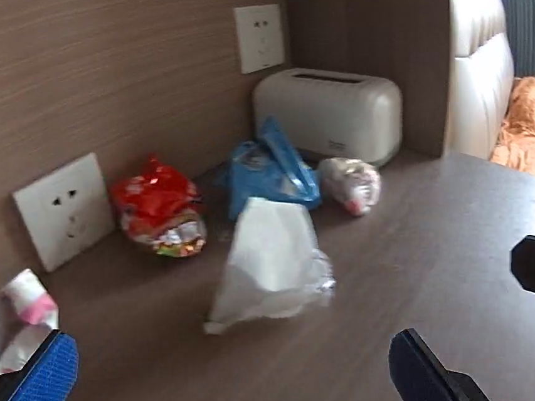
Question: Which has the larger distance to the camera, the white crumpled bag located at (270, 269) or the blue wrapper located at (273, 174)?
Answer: blue wrapper

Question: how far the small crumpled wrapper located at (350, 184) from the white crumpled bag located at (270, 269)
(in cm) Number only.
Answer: 16.1

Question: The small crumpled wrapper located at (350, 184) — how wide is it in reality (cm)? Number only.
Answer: 6.5

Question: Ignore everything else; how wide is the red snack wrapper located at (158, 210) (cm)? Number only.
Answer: 7.4

